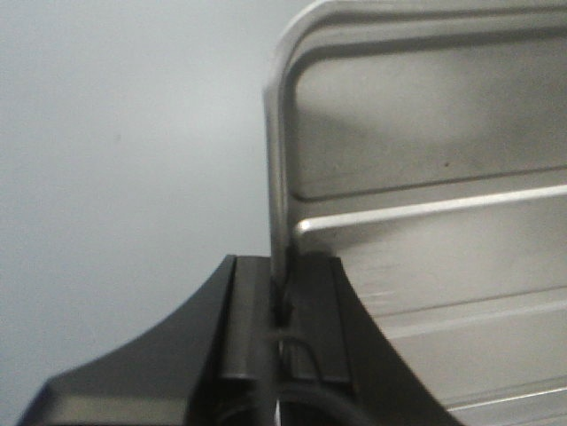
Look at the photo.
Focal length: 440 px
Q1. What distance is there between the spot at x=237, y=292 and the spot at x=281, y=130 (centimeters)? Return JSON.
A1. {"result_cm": 4.1}

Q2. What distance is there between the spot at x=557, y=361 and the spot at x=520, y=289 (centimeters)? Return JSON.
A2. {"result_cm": 4.6}

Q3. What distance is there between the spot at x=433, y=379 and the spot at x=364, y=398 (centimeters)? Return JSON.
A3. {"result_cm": 12.3}

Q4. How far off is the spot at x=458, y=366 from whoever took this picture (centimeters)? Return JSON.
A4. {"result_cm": 16.8}

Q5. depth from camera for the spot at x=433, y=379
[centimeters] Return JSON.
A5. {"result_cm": 17.1}

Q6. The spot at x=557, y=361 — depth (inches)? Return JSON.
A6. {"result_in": 6.9}

